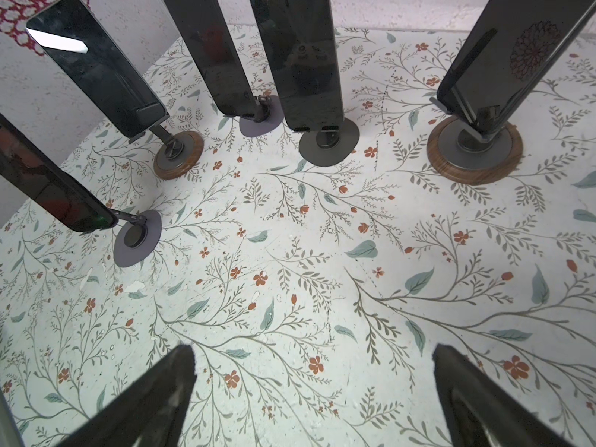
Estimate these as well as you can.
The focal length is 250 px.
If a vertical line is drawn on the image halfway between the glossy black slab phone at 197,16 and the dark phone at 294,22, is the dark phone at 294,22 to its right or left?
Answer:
right
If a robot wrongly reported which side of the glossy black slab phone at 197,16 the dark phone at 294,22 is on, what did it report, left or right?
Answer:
left
